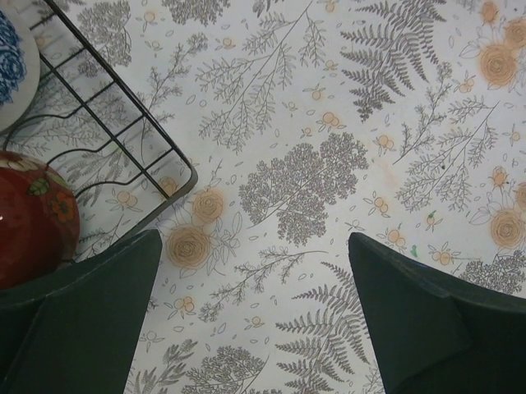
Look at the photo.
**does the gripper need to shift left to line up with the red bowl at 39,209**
Yes

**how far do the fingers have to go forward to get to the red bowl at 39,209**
5.0 centimetres

